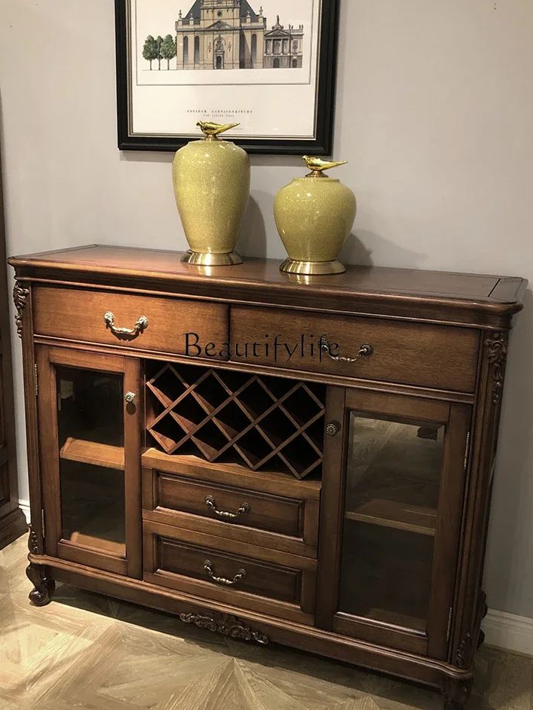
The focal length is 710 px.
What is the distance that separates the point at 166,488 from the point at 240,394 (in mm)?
353

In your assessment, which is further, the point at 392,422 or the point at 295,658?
the point at 295,658

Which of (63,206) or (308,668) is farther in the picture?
(63,206)

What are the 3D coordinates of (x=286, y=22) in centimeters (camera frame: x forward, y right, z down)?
(198, 5, -93)

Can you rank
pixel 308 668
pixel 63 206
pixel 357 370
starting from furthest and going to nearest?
pixel 63 206, pixel 308 668, pixel 357 370

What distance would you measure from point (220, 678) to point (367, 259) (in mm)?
1234

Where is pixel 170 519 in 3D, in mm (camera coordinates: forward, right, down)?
(1992, -267, 457)

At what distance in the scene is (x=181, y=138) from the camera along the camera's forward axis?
2.16 meters

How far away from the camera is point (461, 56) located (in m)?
1.85

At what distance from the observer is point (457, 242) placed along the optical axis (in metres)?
1.96

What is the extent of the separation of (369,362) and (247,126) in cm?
85

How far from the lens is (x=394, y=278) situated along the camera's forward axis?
1.84 m

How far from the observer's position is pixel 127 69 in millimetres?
2169

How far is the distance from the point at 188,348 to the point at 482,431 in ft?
2.46

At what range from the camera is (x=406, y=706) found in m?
1.87

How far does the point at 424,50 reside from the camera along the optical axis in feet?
6.17

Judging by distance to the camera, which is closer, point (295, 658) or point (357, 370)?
point (357, 370)

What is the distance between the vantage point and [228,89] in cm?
208

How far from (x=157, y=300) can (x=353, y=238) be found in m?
0.61

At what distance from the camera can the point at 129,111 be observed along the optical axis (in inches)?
86.7

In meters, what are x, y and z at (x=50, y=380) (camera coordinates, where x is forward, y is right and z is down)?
(2.05, -0.62, 0.07)

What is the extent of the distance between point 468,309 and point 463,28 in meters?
0.80

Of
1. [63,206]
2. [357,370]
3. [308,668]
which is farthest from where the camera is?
[63,206]
